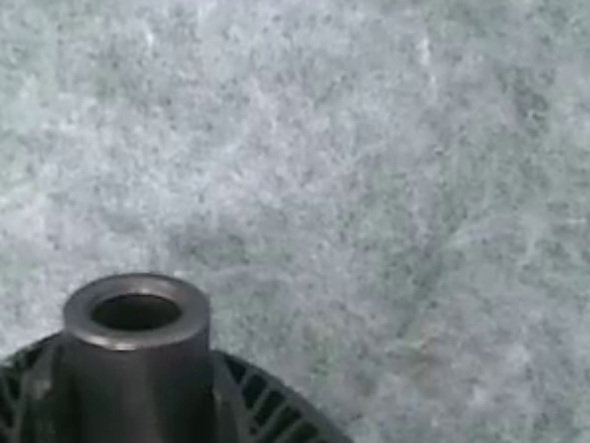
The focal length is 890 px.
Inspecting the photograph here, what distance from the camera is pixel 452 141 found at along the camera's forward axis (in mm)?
163

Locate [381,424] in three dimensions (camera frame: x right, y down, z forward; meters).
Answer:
(0.014, 0.034, 0.151)

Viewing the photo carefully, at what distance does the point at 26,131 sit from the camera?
0.148 metres

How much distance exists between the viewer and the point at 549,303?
0.529ft

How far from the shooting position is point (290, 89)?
6.25 inches

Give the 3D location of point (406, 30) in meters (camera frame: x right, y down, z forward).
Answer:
(0.020, -0.035, 0.165)

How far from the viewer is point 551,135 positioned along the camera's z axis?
0.167 meters

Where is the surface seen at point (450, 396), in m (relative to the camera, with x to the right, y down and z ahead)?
(0.026, 0.030, 0.154)

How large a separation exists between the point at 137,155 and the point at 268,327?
37mm

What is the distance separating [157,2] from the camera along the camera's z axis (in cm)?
15.6

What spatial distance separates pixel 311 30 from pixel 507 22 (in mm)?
37

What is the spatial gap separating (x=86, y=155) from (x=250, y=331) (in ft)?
0.135

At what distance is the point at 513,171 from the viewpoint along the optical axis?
0.165 meters

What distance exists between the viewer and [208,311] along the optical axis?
0.119 metres

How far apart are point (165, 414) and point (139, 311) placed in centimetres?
1.7

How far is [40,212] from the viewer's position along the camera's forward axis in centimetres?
14.6

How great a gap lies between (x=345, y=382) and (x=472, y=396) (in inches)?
0.86
